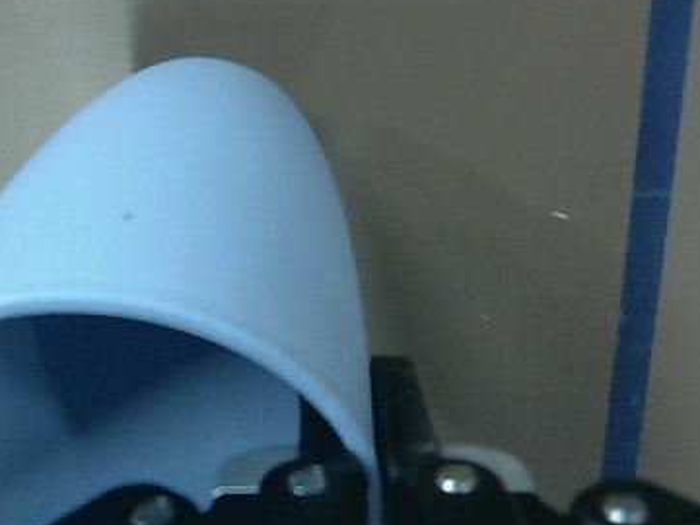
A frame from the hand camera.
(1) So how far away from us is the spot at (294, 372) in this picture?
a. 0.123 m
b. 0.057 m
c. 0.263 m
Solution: a.
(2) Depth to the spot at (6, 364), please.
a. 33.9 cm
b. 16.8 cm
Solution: b.
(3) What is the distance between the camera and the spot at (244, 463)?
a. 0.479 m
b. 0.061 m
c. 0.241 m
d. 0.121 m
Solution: d.
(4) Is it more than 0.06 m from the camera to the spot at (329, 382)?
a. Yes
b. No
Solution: a.
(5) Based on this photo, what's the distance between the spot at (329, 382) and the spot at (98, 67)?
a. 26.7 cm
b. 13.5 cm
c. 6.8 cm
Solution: b.
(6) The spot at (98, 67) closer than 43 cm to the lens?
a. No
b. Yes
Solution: b.
